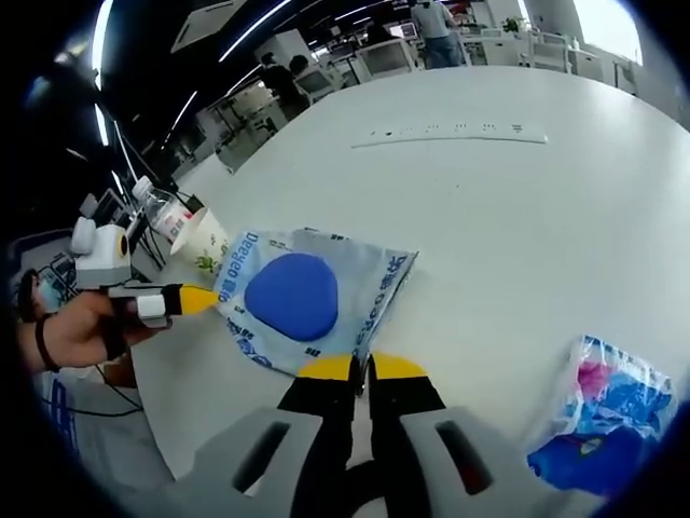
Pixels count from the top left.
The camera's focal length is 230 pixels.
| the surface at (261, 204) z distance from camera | 13.5 in. |
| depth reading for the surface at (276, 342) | 6.4 in. |
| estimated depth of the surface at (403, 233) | 7.4 in. |
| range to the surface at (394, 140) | 11.7 in. |
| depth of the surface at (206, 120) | 136.6 in. |
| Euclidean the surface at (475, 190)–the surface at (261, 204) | 12.1 in. |
